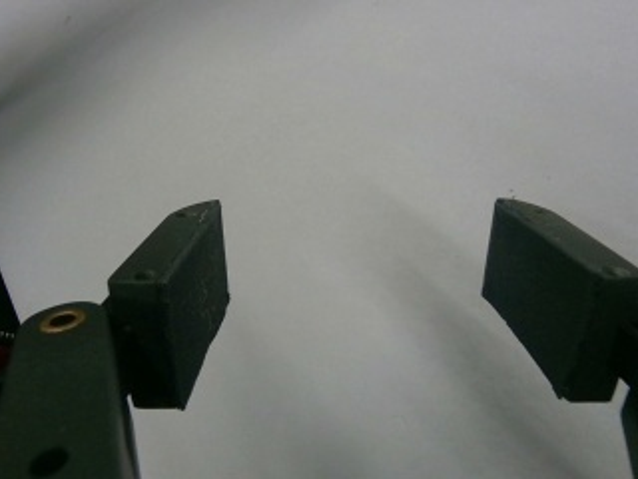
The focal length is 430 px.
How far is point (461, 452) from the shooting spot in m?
0.123

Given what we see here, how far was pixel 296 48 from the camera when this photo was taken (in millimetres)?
235

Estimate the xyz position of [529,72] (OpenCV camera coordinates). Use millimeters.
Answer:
(85, -68, 173)

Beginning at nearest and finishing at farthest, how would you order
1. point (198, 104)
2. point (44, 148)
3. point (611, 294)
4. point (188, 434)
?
point (611, 294), point (188, 434), point (198, 104), point (44, 148)

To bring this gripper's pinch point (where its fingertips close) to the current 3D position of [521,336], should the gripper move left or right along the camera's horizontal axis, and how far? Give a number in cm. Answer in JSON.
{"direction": "right", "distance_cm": 3.2}

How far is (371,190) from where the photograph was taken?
17.6 cm

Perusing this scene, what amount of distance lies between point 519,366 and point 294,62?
18.3 cm

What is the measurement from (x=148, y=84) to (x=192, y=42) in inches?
1.52

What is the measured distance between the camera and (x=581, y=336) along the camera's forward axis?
0.073m

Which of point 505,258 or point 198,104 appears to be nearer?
point 505,258

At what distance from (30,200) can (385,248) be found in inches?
8.91

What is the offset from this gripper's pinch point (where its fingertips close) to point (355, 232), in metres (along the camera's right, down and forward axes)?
(0.004, -0.009, 0.058)

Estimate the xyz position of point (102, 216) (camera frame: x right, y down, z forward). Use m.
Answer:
(-0.115, -0.012, 0.231)

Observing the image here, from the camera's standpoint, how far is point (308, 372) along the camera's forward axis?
152mm

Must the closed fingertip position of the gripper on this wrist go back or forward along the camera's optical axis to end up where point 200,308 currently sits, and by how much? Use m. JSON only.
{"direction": "back", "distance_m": 0.025}

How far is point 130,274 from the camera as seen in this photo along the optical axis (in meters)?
0.073

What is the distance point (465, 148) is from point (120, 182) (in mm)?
180

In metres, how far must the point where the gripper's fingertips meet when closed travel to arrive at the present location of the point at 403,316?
0.045

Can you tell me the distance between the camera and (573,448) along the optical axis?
114 mm

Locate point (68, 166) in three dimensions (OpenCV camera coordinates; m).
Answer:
(-0.152, -0.044, 0.265)

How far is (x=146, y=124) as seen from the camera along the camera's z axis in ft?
0.833

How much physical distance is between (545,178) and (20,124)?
34.0cm

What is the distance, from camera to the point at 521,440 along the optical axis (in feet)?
0.391

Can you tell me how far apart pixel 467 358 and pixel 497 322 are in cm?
1.5

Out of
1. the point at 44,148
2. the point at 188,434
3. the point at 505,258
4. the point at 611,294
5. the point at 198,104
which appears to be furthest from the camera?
the point at 44,148

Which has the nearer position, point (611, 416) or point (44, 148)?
point (611, 416)
